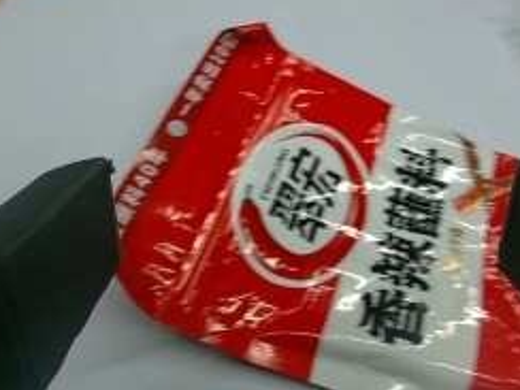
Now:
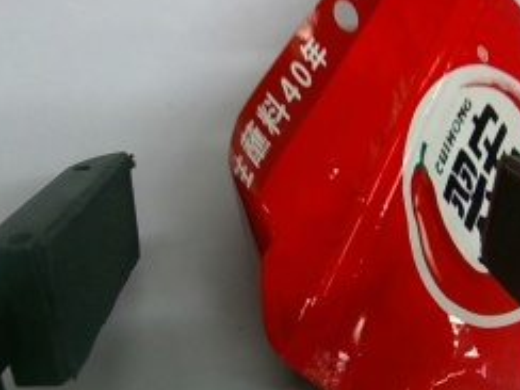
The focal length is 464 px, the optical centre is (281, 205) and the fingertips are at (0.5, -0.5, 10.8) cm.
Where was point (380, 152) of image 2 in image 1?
[213, 199]
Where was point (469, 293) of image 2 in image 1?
[290, 268]
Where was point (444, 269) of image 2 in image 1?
[269, 257]
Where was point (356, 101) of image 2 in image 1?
[191, 174]
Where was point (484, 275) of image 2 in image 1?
[301, 256]
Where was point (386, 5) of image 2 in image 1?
[209, 110]
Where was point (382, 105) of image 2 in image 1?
[211, 171]
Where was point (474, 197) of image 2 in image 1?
[295, 208]
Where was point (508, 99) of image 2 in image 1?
[319, 139]
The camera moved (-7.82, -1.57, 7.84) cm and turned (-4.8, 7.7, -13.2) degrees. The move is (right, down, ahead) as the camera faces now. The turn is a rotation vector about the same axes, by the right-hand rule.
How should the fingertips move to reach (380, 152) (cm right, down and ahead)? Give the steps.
Match in image 1: (213, 199)
Lens distortion: small
With the camera's turn undone = (213, 199) rotated by (4.8, -7.7, 13.2) degrees = (155, 136)
Disparity in x = 155 - 380 = -225 px
Pixels from centre = 155 - 281 = -126 px
Depth = (focal length * move right - pixels from centre * move ahead) / disparity = (464 * (-7.82) - (-126) * 7.84) / (-225) = (-3628.48 - (-987.84)) / (-225) = -2640.64 / (-225) = 11.7 cm
Right of the camera = (x - centre x) * depth / focal length = (380 - 281) * 11.7 / 464 = 2.5 cm
Down from the camera = (y - centre y) * depth / focal length = (152 - 205) * 11.7 / 464 = -1.3 cm
From the fingertips = (right, down, depth) - fingertips = (2.5, -1.3, 11.7) - (0.5, -0.5, 10.8) = (2.0, -0.8, 0.9) cm
Would closing now pinch that exact spot? maybe
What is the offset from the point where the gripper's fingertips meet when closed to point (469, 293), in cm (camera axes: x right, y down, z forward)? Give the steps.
Match in image 1: (290, 268)
Lens distortion: small
With the camera's turn undone = (290, 268) rotated by (4.8, -7.7, 13.2) degrees = (218, 223)
Disparity in x = 218 - 469 = -251 px
Pixels from centre = 218 - 281 = -63 px
Depth = (focal length * move right - pixels from centre * move ahead) / disparity = (464 * (-7.82) - (-63) * 7.84) / (-251) = (-3628.48 - (-493.92)) / (-251) = -3134.56 / (-251) = 12.5 cm
Right of the camera = (x - centre x) * depth / focal length = (469 - 281) * 12.5 / 464 = 5.1 cm
Down from the camera = (y - centre y) * depth / focal length = (293 - 205) * 12.5 / 464 = 2.4 cm
From the fingertips = (right, down, depth) - fingertips = (5.1, 2.4, 12.5) - (0.5, -0.5, 10.8) = (4.6, 2.9, 1.7) cm
Would closing now pinch that exact spot? no
